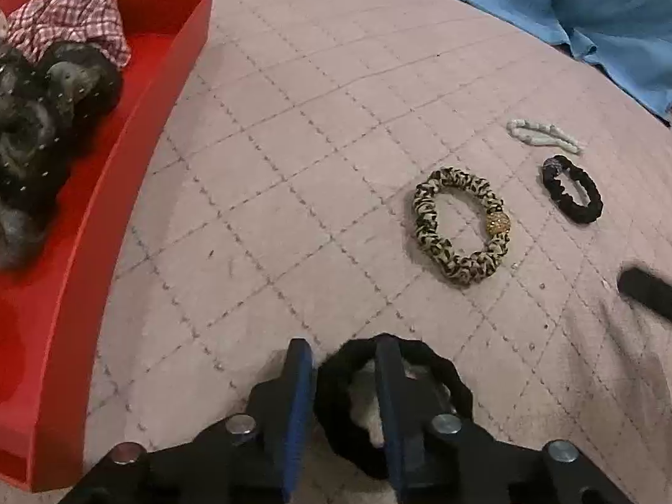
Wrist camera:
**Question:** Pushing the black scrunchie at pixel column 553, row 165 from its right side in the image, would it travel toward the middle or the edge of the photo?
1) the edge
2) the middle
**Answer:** 2)

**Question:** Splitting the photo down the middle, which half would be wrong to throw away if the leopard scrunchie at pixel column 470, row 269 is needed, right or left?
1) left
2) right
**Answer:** 2)

